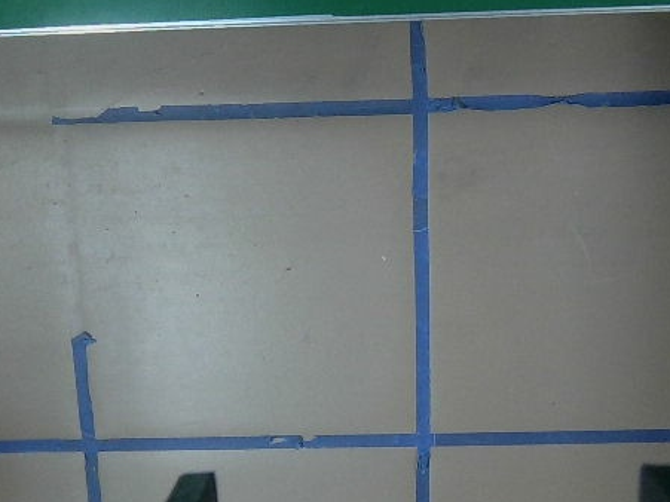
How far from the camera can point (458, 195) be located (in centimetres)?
47.1

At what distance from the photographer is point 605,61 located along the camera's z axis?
1.467 feet

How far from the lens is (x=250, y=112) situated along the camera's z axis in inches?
18.56

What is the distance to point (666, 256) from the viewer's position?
46.9 centimetres

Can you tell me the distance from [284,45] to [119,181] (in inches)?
5.87

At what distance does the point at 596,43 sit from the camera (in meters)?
0.445

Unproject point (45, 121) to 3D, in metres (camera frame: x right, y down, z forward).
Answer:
(-0.199, -0.090, 0.483)

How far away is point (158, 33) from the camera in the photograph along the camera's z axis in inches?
18.34

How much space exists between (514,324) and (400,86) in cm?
18.6

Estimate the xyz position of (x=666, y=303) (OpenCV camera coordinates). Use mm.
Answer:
(235, 38, 475)

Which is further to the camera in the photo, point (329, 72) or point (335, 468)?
point (335, 468)

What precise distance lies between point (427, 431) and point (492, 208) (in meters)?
0.171

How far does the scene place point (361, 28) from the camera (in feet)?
1.494

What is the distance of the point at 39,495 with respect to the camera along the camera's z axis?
0.539 metres

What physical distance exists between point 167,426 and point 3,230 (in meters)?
0.183

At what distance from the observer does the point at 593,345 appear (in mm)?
485

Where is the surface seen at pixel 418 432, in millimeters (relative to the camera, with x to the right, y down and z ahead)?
(61, 134, 507)

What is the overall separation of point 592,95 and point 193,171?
27.7cm

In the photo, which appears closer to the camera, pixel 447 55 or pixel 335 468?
pixel 447 55

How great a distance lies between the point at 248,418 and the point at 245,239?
0.438 feet
